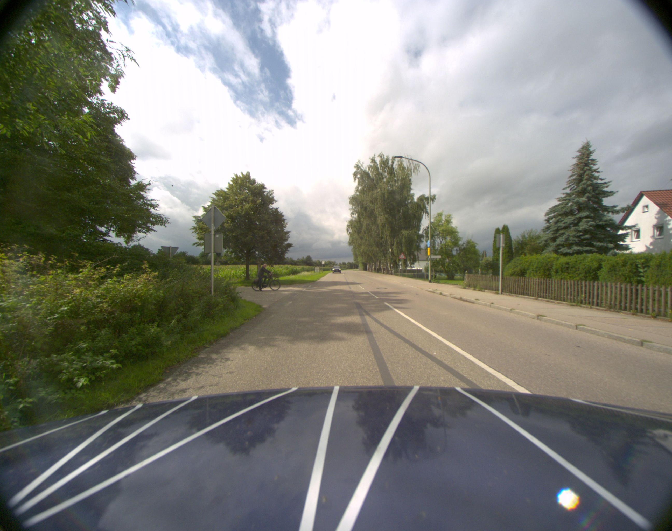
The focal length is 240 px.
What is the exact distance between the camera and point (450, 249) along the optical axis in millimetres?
30321

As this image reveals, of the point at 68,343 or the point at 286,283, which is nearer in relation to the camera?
the point at 68,343

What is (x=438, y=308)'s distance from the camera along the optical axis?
30.0 ft

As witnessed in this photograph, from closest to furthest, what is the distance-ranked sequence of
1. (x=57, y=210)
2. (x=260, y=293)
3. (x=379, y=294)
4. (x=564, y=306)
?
(x=57, y=210) < (x=564, y=306) < (x=379, y=294) < (x=260, y=293)

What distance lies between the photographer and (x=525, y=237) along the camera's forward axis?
3404 centimetres

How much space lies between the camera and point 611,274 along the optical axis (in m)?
7.97

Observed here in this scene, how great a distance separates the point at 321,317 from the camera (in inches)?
312

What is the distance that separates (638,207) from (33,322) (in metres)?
38.4

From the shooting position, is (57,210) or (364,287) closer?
(57,210)

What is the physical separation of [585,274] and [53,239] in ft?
55.3

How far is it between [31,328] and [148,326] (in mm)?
1474

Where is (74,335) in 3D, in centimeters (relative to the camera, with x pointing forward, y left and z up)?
(319, 355, -92)

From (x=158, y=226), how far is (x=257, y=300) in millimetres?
5242

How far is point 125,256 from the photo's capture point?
8377mm

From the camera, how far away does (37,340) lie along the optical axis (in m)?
2.92

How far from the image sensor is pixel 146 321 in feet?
14.1

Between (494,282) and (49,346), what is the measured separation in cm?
1468

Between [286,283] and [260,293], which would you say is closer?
[260,293]

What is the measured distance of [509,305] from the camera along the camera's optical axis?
870cm

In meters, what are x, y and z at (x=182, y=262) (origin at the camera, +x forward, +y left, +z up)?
(11.57, 7.57, 0.27)

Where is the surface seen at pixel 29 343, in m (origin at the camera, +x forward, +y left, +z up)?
(2.88, 3.75, -0.92)

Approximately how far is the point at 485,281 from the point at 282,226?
18.1m

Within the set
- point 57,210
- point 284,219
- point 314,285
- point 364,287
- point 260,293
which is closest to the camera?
point 57,210
